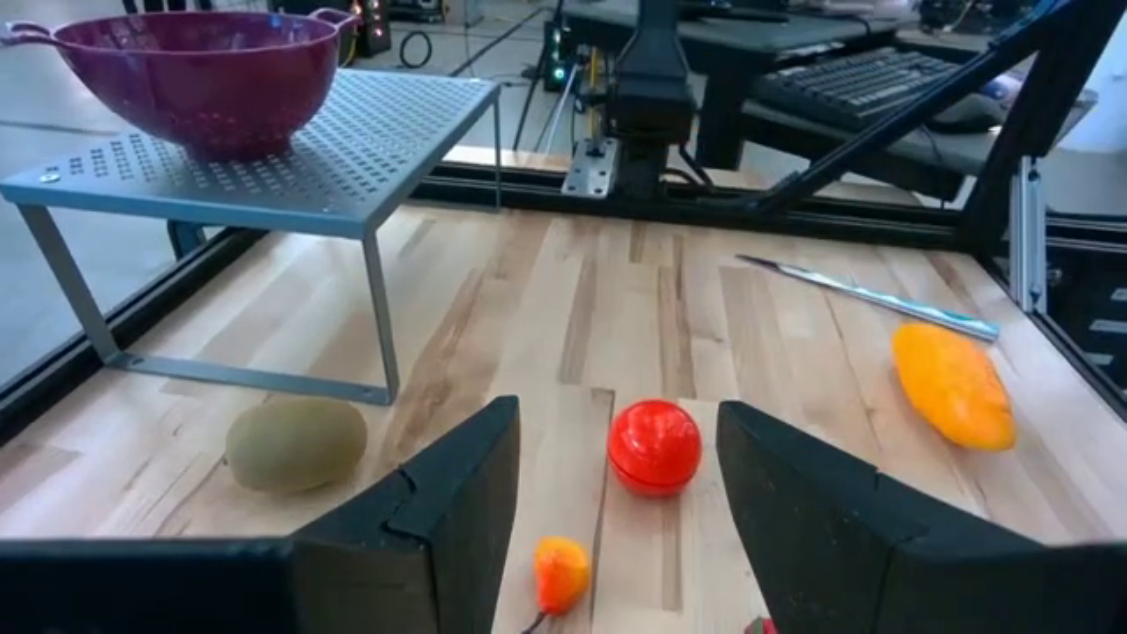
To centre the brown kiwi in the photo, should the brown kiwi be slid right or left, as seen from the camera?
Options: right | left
right
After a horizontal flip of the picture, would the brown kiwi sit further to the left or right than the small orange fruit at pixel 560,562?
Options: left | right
right
